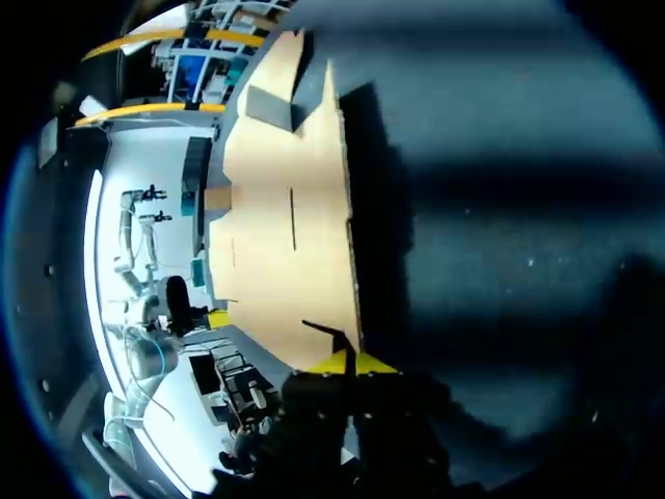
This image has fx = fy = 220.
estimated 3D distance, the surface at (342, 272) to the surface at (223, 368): 260.7 centimetres.
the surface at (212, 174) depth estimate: 52.1 centimetres.
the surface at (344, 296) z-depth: 10.5 centimetres.
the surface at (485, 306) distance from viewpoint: 6.1 centimetres.
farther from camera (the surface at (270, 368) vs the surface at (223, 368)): The surface at (223, 368).
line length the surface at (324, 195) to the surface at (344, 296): 5.3 centimetres.
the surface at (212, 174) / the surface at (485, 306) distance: 70.9 centimetres.
